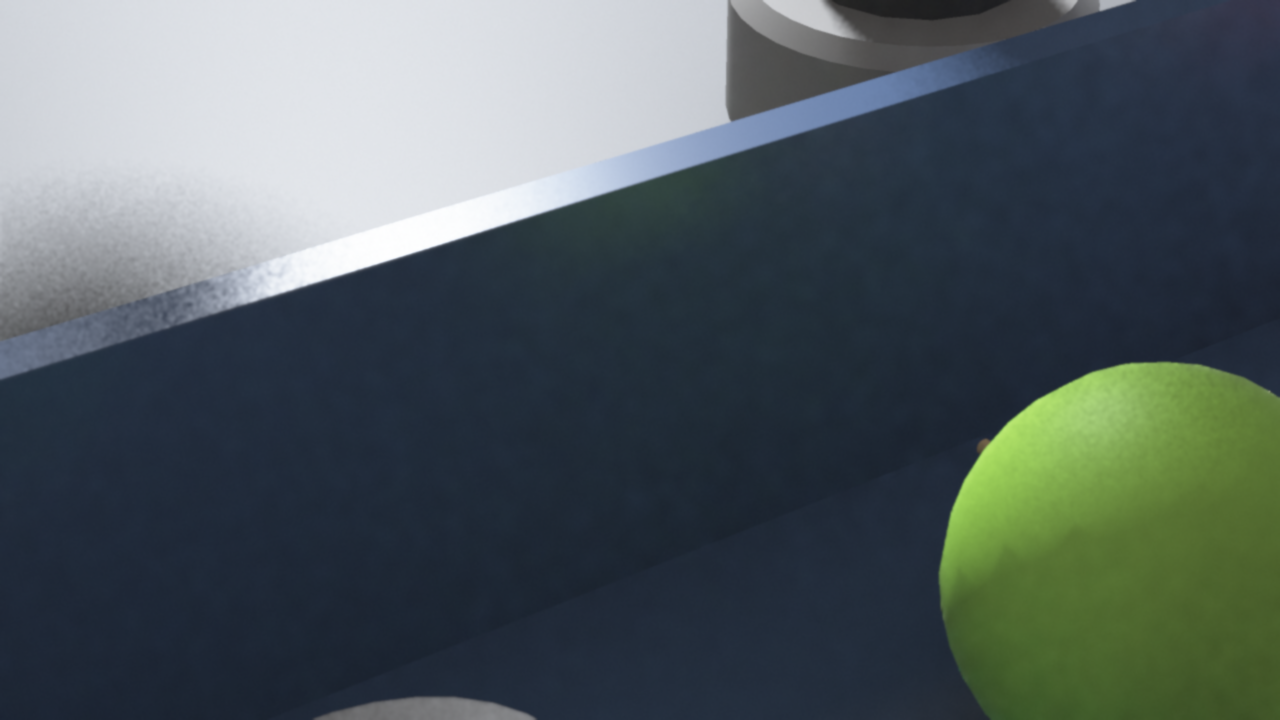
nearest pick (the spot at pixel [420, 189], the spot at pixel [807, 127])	spot at pixel [807, 127]
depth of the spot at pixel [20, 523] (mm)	310
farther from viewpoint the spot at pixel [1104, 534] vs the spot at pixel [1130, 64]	spot at pixel [1130, 64]
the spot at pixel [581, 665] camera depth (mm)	361
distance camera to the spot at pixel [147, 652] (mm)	332
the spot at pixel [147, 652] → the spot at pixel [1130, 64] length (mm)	185
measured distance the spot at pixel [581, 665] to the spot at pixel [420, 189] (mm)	161
